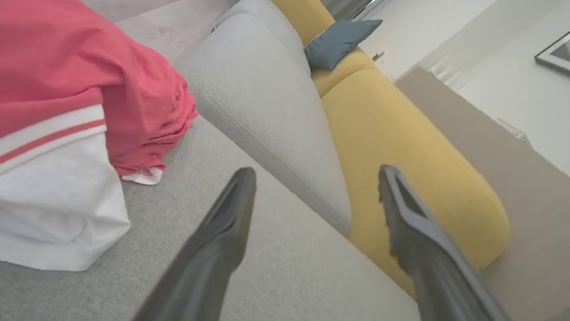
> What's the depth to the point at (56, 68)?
Roughly 189 millimetres.
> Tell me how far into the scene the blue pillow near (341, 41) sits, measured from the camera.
Looks like 1866 millimetres.
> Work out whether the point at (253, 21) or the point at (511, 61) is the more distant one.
My answer is the point at (511, 61).
